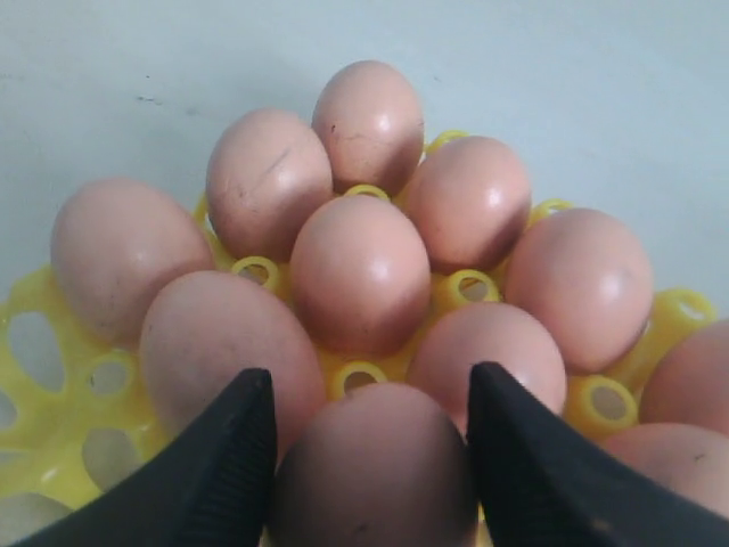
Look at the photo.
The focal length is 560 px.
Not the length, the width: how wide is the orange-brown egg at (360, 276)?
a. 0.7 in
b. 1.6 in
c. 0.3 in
b
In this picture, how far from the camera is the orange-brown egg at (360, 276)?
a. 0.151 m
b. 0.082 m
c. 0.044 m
a
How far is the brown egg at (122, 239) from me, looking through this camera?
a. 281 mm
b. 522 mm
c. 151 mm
c
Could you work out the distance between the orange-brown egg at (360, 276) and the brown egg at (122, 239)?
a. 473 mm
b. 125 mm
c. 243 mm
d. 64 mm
d
